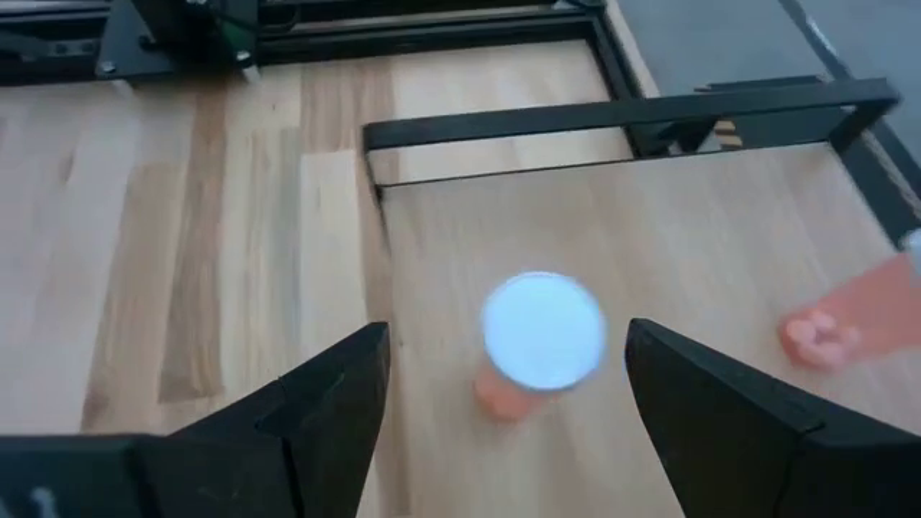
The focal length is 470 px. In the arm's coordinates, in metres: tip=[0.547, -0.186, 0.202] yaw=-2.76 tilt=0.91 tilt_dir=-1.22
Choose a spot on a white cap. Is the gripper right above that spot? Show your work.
White cap: at (540, 334)
Spot straight below the gripper: (510, 339)
Gap right in the picture ≈ 0.004 m
Gap up in the picture ≈ -0.003 m
Picture right, in the arm's axes = (cos(yaw), sin(yaw)) = (cos(-2.76), sin(-2.76)) = (-0.928, -0.372)
Picture up, in the arm's axes = (-sin(yaw), cos(yaw)) = (0.372, -0.928)
Move = gap right · picture right + gap up · picture up = 0.004 · (-0.928, -0.372) + (-0.003) · (0.372, -0.928) = (-0.005, 0.001) m
Target = tip + move = (0.547, -0.186) + (-0.005, 0.001) = (0.542, -0.185) m
Distance to move = √((-0.005)² + 0.001²) = 0.005 m
Lined up (within 0.02 m)? 0.005 < 0.02, so yes
